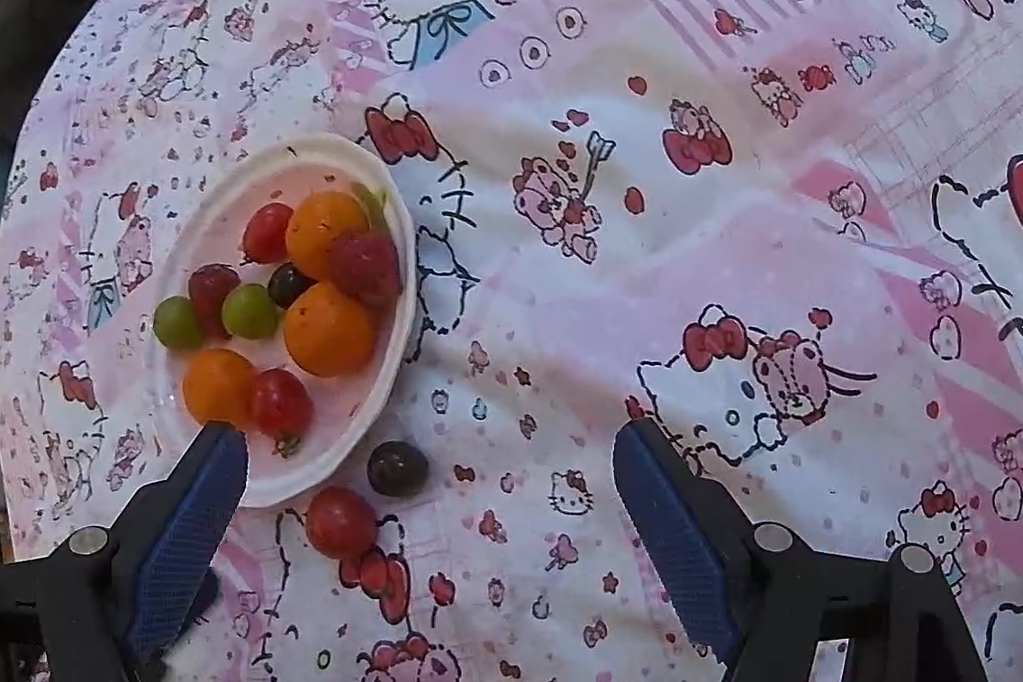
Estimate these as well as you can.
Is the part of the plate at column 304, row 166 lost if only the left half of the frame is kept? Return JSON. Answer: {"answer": "no"}
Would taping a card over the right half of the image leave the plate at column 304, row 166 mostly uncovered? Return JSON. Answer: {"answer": "yes"}
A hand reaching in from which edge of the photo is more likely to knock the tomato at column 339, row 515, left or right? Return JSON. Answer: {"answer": "left"}
